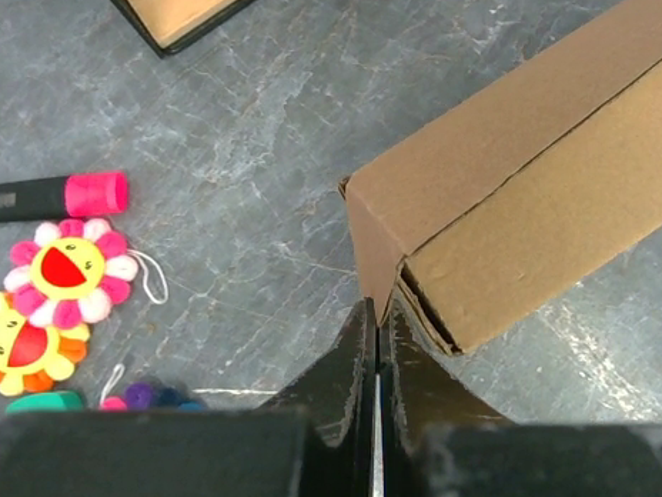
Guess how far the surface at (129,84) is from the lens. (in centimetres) It's 38.7 cm away.
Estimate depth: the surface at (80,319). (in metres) Around 0.343 m.
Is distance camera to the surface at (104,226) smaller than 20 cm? no
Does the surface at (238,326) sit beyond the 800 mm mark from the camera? no
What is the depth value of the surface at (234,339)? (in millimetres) I'd say 346 mm.
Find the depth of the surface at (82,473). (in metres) Around 0.034 m.
